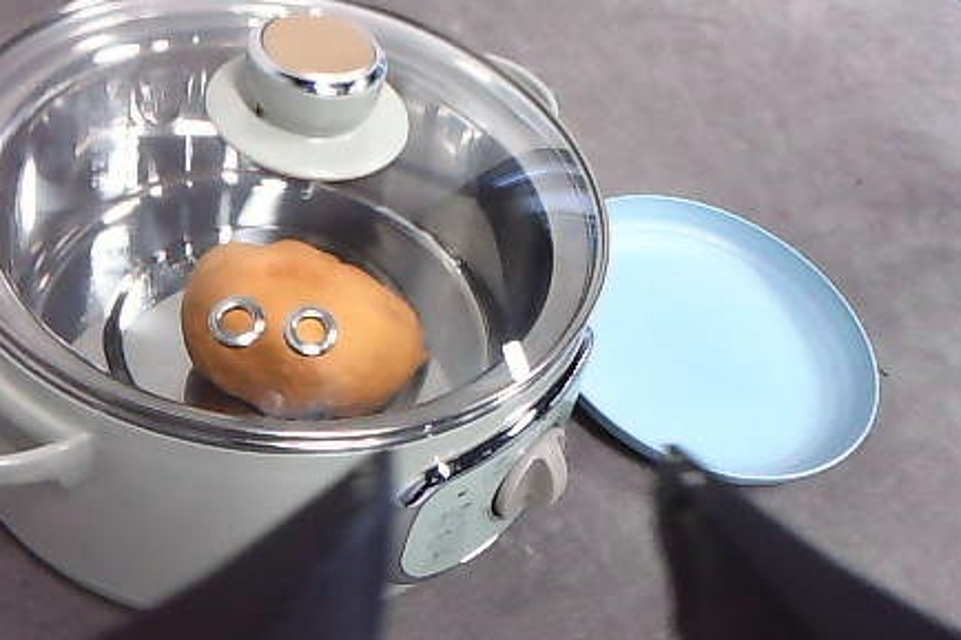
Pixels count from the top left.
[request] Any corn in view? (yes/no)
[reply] no
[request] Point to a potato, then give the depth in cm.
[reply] (x=297, y=331), 31 cm
